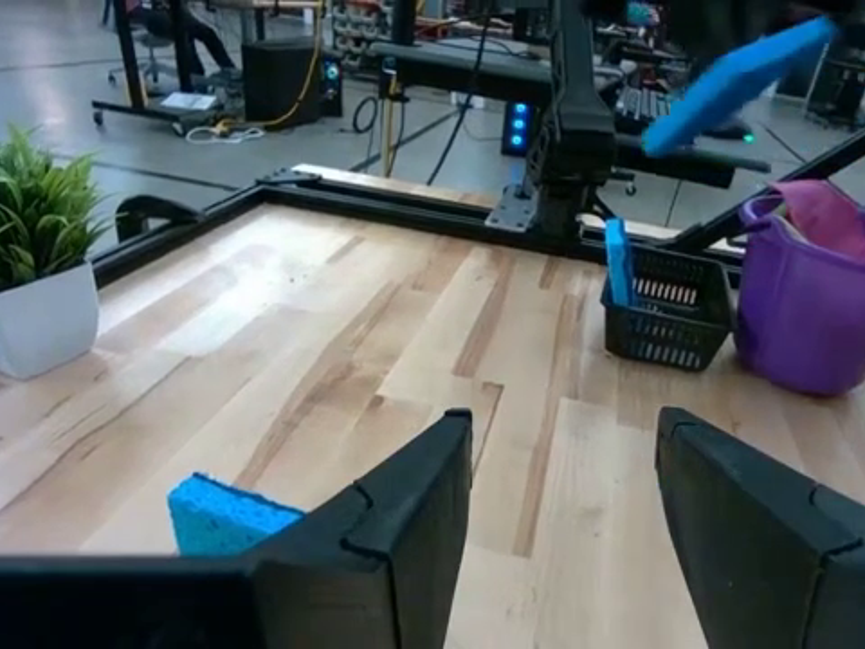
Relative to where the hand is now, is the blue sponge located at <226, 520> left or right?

The answer is left.

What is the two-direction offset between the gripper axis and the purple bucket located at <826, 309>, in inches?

Move 8.7 inches to the right and 3.1 inches down.

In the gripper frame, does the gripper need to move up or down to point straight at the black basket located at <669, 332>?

In the gripper frame, the vertical direction toward the black basket located at <669, 332> is down.

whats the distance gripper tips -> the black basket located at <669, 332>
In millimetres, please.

I estimate 394 millimetres.

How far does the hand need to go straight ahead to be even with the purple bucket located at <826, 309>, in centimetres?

Roughly 32.1 centimetres.

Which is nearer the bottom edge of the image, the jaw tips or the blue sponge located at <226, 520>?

The blue sponge located at <226, 520> is nearer the bottom of the image than the jaw tips.

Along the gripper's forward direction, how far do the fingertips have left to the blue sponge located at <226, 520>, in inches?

The blue sponge located at <226, 520>: 3.9 inches.

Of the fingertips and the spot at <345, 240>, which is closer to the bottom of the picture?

The fingertips are nearer the bottom of the picture than the spot at <345, 240>.

